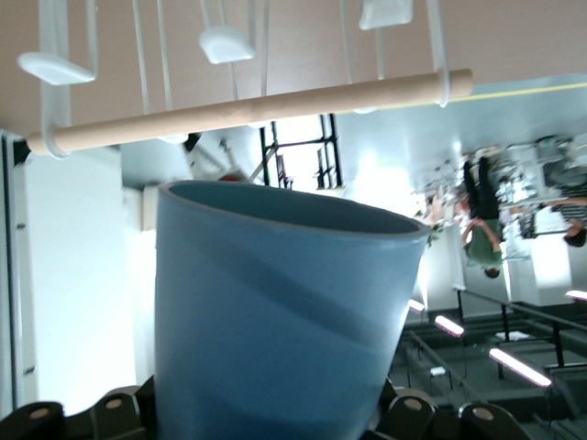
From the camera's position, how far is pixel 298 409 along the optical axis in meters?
0.081

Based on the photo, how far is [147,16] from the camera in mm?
345

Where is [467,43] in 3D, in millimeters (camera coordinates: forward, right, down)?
(463, 224, -237)

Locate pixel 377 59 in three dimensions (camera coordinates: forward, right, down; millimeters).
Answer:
(471, 108, -220)

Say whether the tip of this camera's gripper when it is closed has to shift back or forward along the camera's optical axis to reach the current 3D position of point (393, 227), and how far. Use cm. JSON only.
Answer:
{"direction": "back", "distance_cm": 4.3}

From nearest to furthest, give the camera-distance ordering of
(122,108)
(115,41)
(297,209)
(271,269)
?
(271,269) < (297,209) < (115,41) < (122,108)

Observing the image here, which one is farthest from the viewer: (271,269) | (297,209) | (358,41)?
(358,41)

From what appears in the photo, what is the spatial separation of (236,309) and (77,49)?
443 millimetres

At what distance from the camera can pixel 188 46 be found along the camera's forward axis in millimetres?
405

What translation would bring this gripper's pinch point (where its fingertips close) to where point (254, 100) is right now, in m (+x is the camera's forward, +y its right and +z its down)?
(0.028, -0.012, -0.129)

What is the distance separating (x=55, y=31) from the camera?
0.516ft

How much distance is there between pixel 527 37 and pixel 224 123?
473 millimetres

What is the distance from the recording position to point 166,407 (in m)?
0.093

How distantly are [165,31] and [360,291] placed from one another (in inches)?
15.69

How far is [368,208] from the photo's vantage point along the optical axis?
0.133m

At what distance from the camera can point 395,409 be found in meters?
0.105

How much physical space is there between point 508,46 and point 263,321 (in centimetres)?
56.5

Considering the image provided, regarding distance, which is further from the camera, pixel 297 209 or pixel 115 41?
pixel 115 41

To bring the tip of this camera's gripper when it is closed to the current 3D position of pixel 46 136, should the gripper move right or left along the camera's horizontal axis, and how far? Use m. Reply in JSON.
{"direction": "left", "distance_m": 0.134}

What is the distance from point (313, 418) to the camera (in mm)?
83

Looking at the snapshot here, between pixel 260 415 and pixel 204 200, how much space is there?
0.071 meters

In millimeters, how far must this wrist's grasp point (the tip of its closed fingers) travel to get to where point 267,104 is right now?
129

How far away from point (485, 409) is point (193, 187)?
0.369 ft

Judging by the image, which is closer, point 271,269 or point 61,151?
point 271,269

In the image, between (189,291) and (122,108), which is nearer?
(189,291)

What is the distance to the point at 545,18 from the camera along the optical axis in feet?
1.391

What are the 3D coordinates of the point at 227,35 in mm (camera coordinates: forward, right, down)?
(146, -28, -78)
